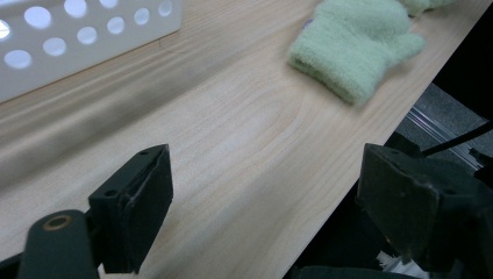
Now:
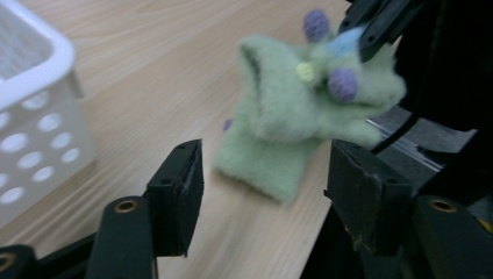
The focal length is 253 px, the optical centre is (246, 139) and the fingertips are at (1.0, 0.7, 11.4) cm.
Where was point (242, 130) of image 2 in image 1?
[325, 25]
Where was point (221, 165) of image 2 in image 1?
[301, 52]
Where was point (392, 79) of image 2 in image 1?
out of view
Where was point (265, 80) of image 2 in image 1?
out of view
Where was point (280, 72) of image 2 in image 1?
out of view
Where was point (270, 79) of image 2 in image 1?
out of view
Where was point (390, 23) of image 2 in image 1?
out of view
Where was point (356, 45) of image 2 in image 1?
out of view
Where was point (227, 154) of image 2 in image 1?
[308, 42]
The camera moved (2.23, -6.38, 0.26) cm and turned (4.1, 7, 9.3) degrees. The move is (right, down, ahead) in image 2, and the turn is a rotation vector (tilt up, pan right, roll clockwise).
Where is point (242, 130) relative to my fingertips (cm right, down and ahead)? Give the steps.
In image 1: (325, 25)
Lens distortion: small
Corrected for the turn = (325, 25) rotated by (-4.1, -7, -9.3) degrees = (274, 41)
Shift in y = 41 - 130 = -89 px
Pixels from centre = 41 - 139 = -98 px
Depth = (focal length * move down - pixels from centre * move ahead) / shift = (253 * (-6.38) - (-98) * 0.26) / (-89) = (-1614.14 - (-25.48)) / (-89) = -1588.66 / (-89) = 17.9 cm
Right of the camera = (x - centre x) * depth / focal length = (242 - 246) * 17.9 / 253 = -0.3 cm
Down from the camera = (y - centre y) * depth / focal length = (130 - 139) * 17.9 / 253 = -0.6 cm
Offset = (right, down, depth) - fingertips = (-0.3, -0.6, 17.9) - (1.0, 0.7, 11.4) = (-1.3, -1.3, 6.5) cm
Between the fingers? no
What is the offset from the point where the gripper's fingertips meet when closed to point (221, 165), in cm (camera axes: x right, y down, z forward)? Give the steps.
In image 1: (301, 52)
Lens distortion: small
Corrected for the turn = (301, 52) rotated by (-4.1, -7, -9.3) degrees = (256, 68)
Shift in y = 68 - 165 = -97 px
Pixels from centre = 68 - 139 = -71 px
Depth = (focal length * move down - pixels from centre * move ahead) / shift = (253 * (-6.38) - (-71) * 0.26) / (-97) = (-1614.14 - (-18.46)) / (-97) = -1595.68 / (-97) = 16.5 cm
Right of the camera = (x - centre x) * depth / focal length = (221 - 246) * 16.5 / 253 = -1.6 cm
Down from the camera = (y - centre y) * depth / focal length = (165 - 139) * 16.5 / 253 = 1.7 cm
Offset = (right, down, depth) - fingertips = (-1.6, 1.7, 16.5) - (1.0, 0.7, 11.4) = (-2.6, 1.0, 5.1) cm
Between the fingers? no
